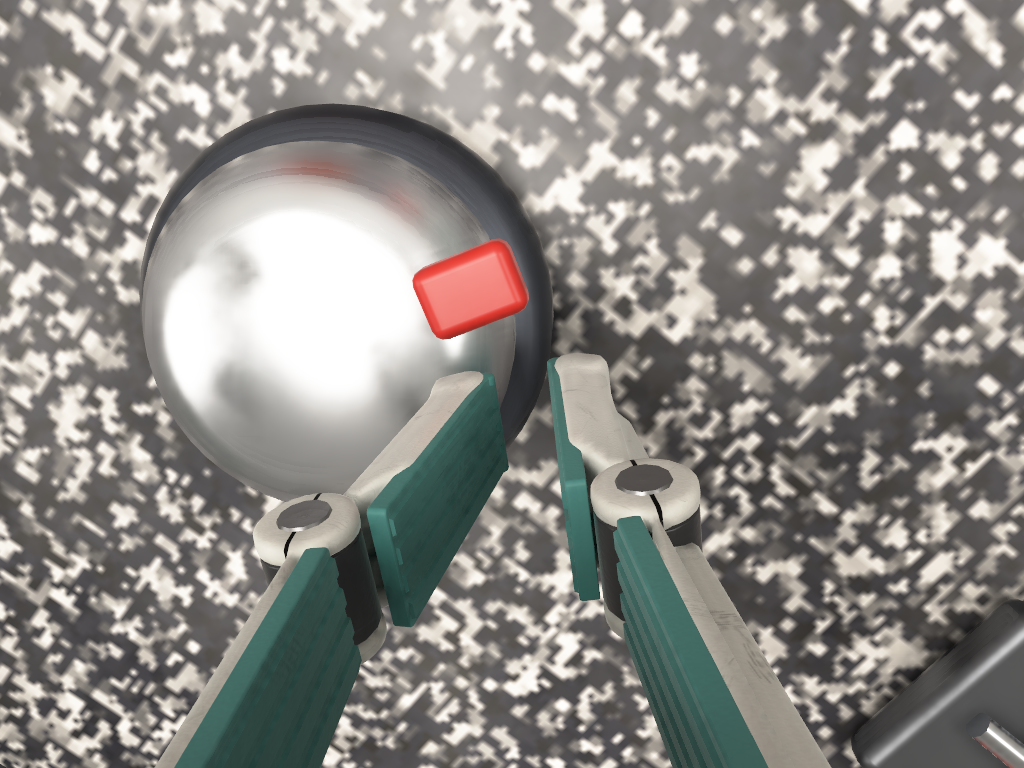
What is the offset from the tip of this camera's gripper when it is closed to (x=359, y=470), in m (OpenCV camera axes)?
(-0.034, 0.007, 0.016)

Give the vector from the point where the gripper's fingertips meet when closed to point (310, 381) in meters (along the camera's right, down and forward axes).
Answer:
(-0.044, -0.014, 0.011)

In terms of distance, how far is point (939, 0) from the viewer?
0.198 m

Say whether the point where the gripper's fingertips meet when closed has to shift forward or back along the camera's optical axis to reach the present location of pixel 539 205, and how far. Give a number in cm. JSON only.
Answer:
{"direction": "forward", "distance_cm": 4.6}

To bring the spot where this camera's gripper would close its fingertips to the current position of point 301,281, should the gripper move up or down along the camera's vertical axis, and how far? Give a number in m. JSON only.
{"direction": "up", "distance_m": 0.036}

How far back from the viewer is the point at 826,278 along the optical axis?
8.57 inches

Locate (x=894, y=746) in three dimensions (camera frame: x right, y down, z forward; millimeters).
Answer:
(114, 108, 239)

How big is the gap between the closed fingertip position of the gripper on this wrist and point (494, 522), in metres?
0.078

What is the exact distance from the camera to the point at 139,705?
10.67 inches

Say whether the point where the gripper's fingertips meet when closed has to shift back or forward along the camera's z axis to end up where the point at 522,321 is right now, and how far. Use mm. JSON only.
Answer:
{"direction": "forward", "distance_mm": 30}

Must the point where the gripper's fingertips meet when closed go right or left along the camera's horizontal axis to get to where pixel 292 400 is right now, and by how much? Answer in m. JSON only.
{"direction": "left", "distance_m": 0.049}

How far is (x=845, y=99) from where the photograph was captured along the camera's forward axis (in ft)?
0.673

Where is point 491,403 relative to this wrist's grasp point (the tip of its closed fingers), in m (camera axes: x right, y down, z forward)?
(-0.003, -0.009, 0.004)

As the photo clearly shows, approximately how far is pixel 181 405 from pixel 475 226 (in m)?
0.081

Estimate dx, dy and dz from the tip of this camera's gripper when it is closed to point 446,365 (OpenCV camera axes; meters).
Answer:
(-0.013, -0.017, 0.009)

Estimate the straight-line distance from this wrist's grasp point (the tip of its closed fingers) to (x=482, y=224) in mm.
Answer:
57

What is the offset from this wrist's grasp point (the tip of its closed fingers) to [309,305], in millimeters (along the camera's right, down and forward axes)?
(-43, -31, 6)

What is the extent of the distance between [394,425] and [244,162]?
6.9 centimetres

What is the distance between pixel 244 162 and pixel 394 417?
0.067m

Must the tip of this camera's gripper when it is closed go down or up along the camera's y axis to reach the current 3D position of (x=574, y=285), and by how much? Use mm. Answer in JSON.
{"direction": "up", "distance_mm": 40}
